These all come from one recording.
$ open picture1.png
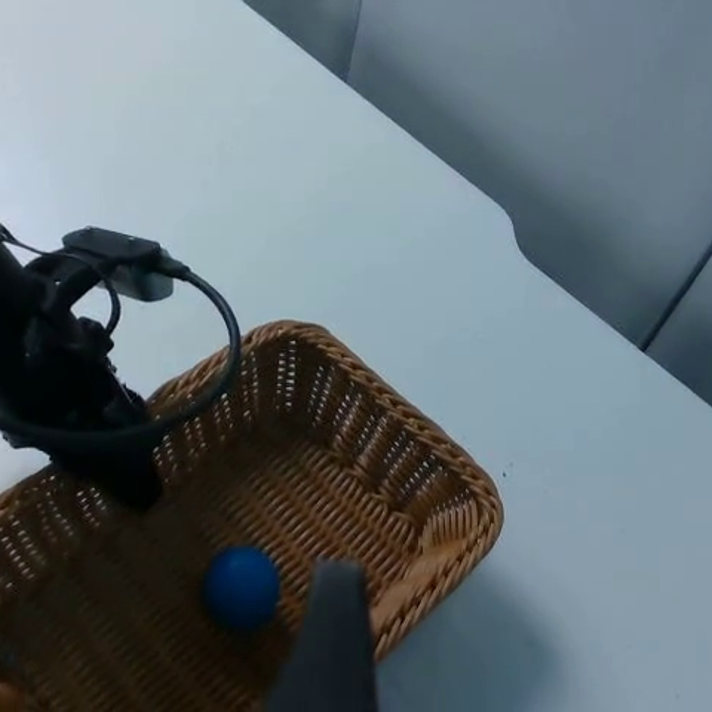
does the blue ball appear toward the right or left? left
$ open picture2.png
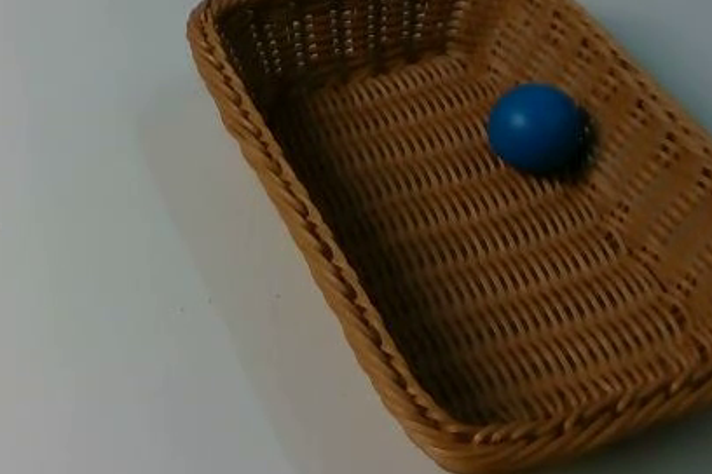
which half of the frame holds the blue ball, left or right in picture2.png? right
